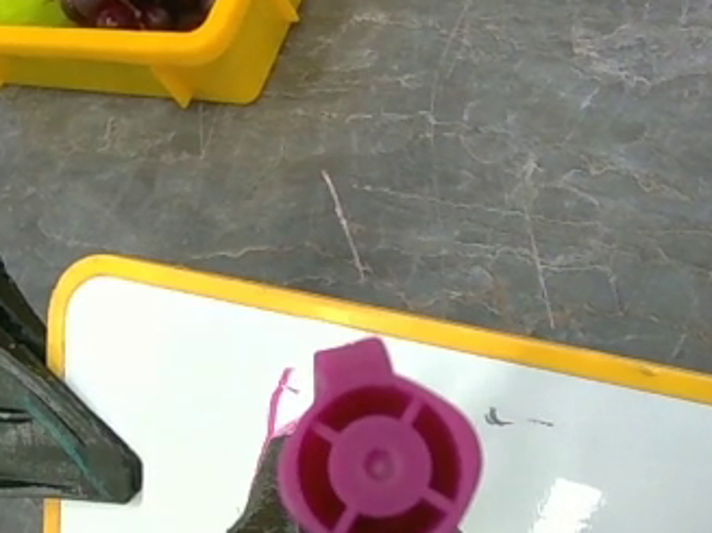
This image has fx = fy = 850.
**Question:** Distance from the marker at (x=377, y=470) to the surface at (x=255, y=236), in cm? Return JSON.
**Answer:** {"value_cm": 35.3}

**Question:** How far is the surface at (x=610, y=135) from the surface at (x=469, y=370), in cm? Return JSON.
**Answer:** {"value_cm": 21.9}

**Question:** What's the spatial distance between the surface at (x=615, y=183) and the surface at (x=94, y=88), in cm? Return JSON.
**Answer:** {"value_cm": 30.7}

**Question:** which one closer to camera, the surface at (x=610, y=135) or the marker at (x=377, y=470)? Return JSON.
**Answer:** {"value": "marker at (x=377, y=470)"}

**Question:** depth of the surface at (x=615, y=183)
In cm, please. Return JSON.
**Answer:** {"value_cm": 36.6}

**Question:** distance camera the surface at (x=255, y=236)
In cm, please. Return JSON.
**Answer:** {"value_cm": 42.2}

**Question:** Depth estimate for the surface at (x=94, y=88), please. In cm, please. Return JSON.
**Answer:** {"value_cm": 51.0}

